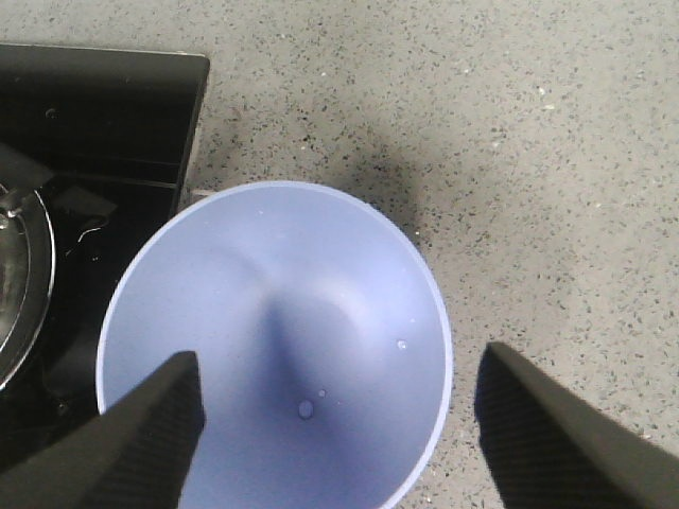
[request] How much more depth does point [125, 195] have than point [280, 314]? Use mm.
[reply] 44 millimeters.
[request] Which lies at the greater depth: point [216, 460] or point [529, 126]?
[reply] Point [529, 126].
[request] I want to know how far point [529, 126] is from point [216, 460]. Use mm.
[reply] 239 millimeters.
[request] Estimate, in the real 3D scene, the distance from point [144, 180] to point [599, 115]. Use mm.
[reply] 268 millimeters.
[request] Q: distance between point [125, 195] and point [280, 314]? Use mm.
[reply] 128 millimeters.
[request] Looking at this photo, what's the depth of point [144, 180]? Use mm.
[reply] 321 millimeters.
